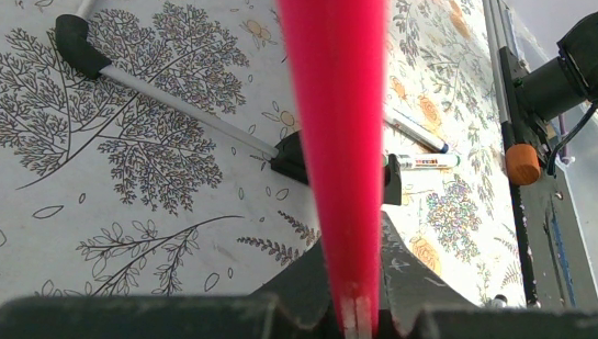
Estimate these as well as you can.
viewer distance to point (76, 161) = 17.5 centimeters
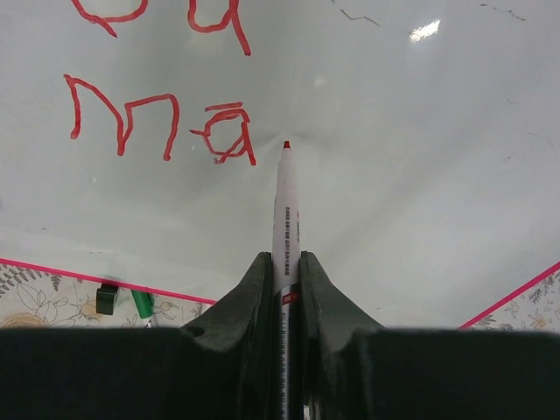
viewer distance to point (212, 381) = 4.8 centimeters
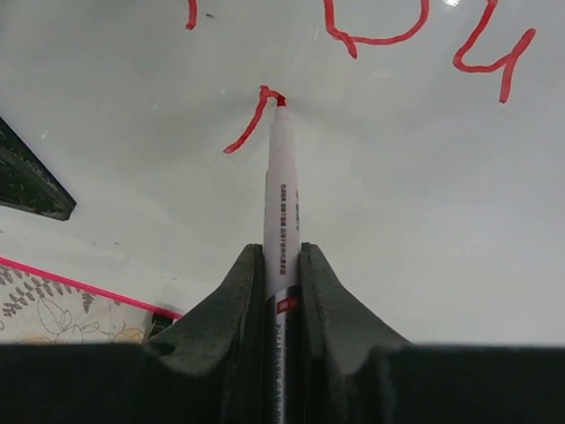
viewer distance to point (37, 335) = 30.6 centimeters
